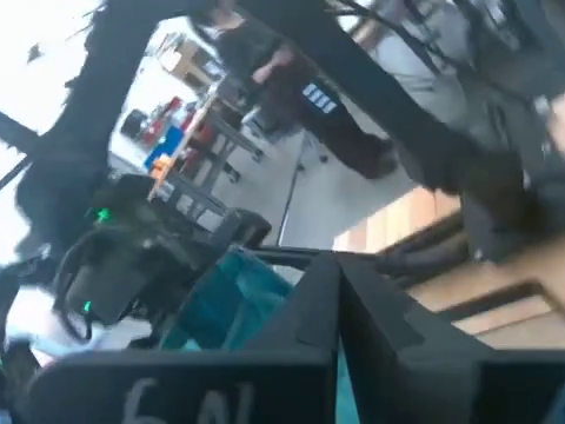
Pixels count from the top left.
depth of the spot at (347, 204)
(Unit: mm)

2601 millimeters

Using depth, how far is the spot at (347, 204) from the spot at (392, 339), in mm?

2577 millimeters

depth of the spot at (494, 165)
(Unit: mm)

372 millimeters

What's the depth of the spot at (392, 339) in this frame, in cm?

6.1 centimeters

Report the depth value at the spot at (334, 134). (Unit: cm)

219.6 centimeters

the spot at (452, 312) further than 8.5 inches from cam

yes

